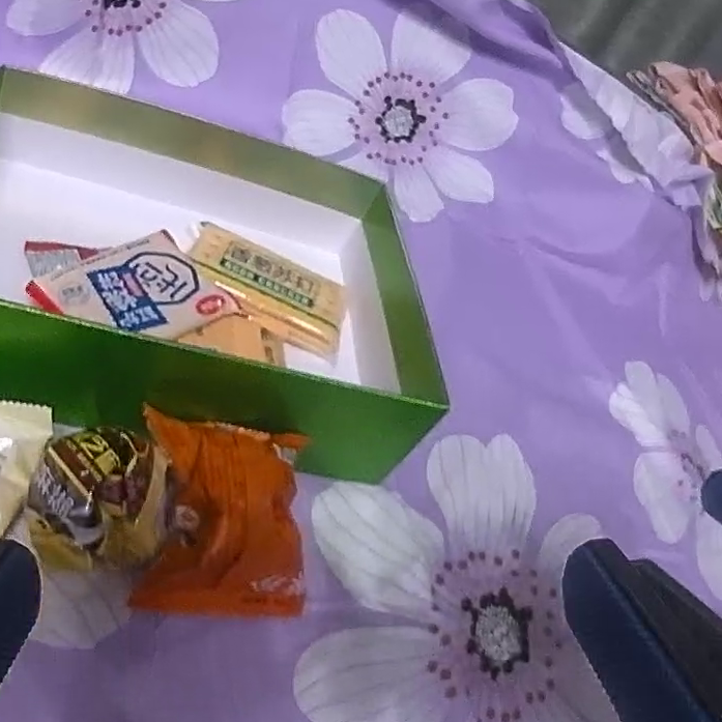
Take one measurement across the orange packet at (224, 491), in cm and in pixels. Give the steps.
Actual size ≈ 7.9 cm
Edges: (215, 615), (230, 424)
Apparent size = sqrt((230 - 215)^2 + (615 - 424)^2) = 192 px
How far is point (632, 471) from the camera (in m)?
0.448
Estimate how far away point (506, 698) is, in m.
0.272
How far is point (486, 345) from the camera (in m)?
0.469
